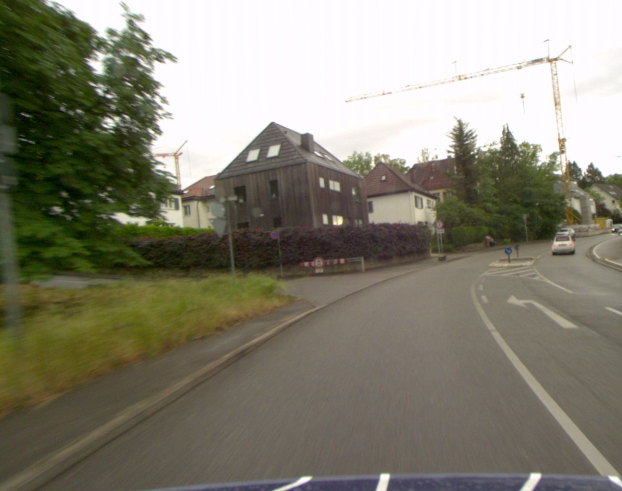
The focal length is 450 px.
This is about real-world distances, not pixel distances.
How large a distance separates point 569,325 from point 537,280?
913cm

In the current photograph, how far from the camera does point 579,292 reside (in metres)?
12.3

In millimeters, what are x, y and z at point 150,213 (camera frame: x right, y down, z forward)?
(-4570, -934, 14238)

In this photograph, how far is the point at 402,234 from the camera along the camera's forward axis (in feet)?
101

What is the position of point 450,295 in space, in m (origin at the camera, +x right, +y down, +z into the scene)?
(4.44, 1.56, 13.42)

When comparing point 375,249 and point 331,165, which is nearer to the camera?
point 375,249

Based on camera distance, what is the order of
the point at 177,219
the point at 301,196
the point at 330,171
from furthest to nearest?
the point at 177,219 > the point at 330,171 > the point at 301,196

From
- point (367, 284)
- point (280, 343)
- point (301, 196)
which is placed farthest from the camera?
point (301, 196)

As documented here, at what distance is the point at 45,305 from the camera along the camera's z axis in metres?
17.3

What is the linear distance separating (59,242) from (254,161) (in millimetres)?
25025

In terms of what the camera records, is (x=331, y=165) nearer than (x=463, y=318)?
No

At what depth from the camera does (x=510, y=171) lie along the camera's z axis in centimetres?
6163

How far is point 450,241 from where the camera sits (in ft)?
153

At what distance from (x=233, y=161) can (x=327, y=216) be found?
915cm

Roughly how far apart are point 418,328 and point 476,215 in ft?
135

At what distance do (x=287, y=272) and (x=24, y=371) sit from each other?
22082 millimetres

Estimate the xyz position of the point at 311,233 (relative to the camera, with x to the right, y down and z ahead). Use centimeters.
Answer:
(27, -69, 2685)

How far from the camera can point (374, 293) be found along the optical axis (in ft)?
50.1

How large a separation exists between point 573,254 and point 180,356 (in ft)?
102

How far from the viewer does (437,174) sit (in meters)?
66.2

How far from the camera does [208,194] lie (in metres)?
60.3

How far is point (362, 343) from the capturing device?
7607 mm

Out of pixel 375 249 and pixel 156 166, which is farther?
pixel 375 249
